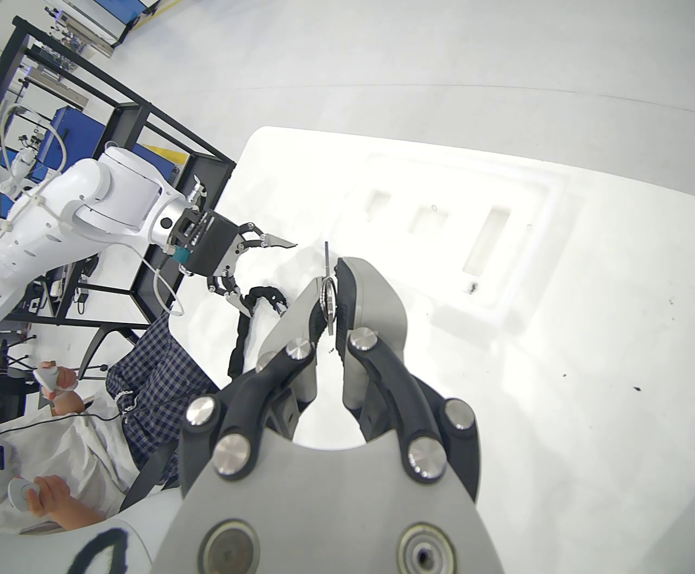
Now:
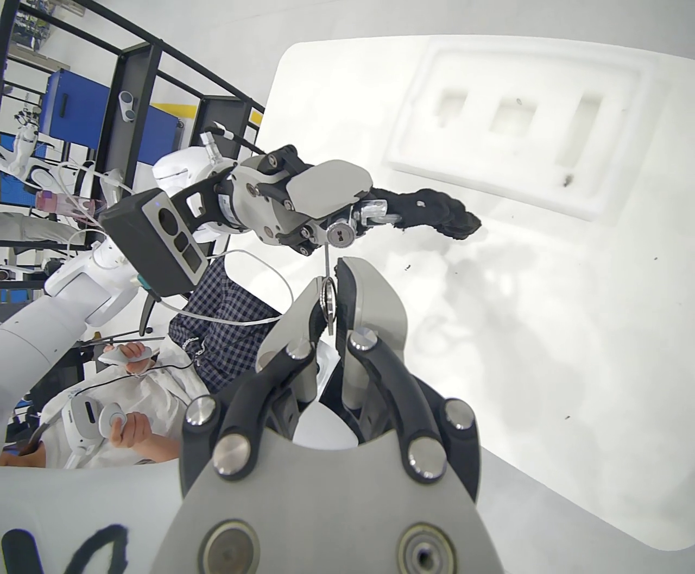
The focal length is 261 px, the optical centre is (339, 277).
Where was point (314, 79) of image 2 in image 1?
[273, 160]
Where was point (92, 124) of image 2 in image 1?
hidden
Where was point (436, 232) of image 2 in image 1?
hidden
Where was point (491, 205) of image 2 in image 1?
[409, 300]
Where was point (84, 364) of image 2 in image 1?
[28, 396]
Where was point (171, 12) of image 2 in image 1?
[187, 70]
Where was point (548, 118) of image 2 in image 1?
[459, 227]
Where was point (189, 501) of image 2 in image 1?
on the gripper
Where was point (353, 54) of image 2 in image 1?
[308, 145]
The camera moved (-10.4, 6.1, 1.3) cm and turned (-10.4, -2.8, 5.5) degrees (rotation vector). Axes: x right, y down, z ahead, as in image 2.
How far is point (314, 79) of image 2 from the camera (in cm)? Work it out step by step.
In image 1: (273, 160)
Lens distortion: small
Corrected for the turn = (273, 160) rotated by (10.4, 2.8, -5.5) degrees = (266, 107)
Disparity in x = 266 - 314 = -48 px
Pixels from centre = 266 - 339 = -73 px
Depth = (focal length × move right - pixels from centre × move ahead) / disparity = (261 × (-10.4) - (-73) × 1.3) / (-48) = (-2714.4 - (-94.9)) / (-48) = -2619.5 / (-48) = 54.6 cm
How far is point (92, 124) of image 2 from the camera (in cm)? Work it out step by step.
In image 1: hidden, so can't triangulate
Depth by eye ≈ 146.2 cm
